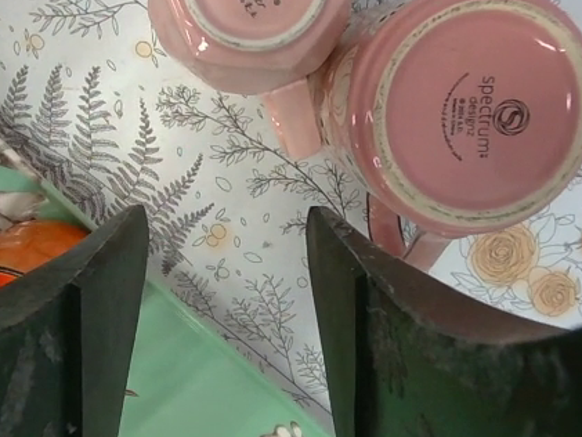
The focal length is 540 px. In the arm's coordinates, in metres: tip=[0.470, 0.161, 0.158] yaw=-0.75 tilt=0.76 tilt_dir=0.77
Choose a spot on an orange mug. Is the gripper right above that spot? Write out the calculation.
Orange mug: at (28, 245)
Spot straight below the gripper: (215, 157)
Error right in the picture ≈ -0.085 m
Error up in the picture ≈ -0.032 m
Picture right, in the arm's axes = (cos(yaw), sin(yaw)) = (cos(-0.75), sin(-0.75)) = (0.732, -0.682)
Picture up, in the arm's axes = (-sin(yaw), cos(yaw)) = (0.682, 0.732)
Move = error right · picture right + error up · picture up = -0.085 · (0.732, -0.682) + (-0.032) · (0.682, 0.732) = (-0.084, 0.035) m
Target = tip + move = (0.470, 0.161) + (-0.084, 0.035) = (0.386, 0.196) m
Distance to move = √((-0.084)² + 0.035²) = 0.091 m
Lined up (within 0.02 m)? 0.091 ≥ 0.02, so no
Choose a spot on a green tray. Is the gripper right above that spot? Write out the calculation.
Green tray: at (203, 415)
Spot straight below the gripper: (215, 157)
Error right in the picture ≈ -0.009 m
Error up in the picture ≈ -0.150 m
Picture right, in the arm's axes = (cos(yaw), sin(yaw)) = (cos(-0.75), sin(-0.75)) = (0.732, -0.682)
Picture up, in the arm's axes = (-sin(yaw), cos(yaw)) = (0.682, 0.732)
Move = error right · picture right + error up · picture up = -0.009 · (0.732, -0.682) + (-0.150) · (0.682, 0.732) = (-0.109, -0.104) m
Target = tip + move = (0.470, 0.161) + (-0.109, -0.104) = (0.361, 0.057) m
Distance to move = √((-0.109)² + (-0.104)²) = 0.151 m
Lined up (within 0.02 m)? 0.151 ≥ 0.02, so no
